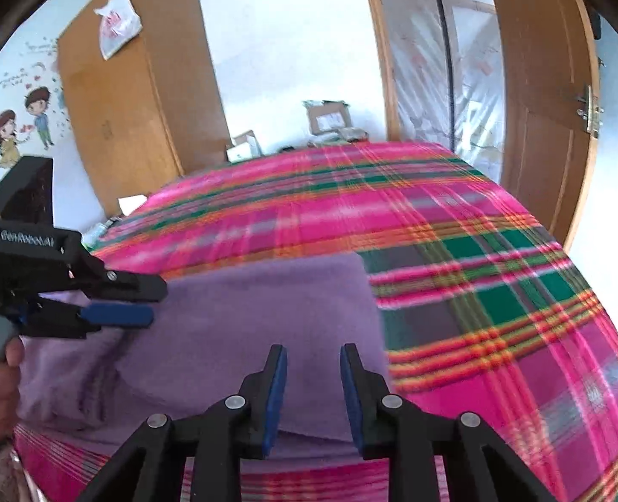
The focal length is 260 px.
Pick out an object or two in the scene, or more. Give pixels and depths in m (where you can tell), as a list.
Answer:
- bedspread (487, 282): 0.182 m
- wooden wardrobe (125, 111): 0.939 m
- plastic bag (117, 22)
- garment (253, 307): 0.172 m

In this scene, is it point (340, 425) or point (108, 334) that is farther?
point (108, 334)

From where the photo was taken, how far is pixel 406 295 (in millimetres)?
189

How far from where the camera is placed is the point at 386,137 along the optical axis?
4.432ft

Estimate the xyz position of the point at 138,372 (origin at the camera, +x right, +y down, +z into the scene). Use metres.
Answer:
(-0.122, 0.081, 0.141)

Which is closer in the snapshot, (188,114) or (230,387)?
(230,387)

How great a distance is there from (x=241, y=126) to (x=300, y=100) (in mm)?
416

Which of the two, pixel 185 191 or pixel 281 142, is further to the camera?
pixel 281 142

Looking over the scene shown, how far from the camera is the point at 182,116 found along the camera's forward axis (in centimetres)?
109.1

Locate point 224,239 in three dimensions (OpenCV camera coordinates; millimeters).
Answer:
(-103, -16, 311)

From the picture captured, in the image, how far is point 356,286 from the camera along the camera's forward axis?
7.03 inches

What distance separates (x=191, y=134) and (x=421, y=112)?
138.1 centimetres

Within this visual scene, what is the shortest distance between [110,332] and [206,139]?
1399mm

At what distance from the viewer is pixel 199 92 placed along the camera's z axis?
1.190 m

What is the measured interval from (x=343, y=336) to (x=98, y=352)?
0.637ft

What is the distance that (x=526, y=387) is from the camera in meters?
0.104

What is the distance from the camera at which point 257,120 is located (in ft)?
4.788

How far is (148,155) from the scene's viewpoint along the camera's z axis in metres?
1.082
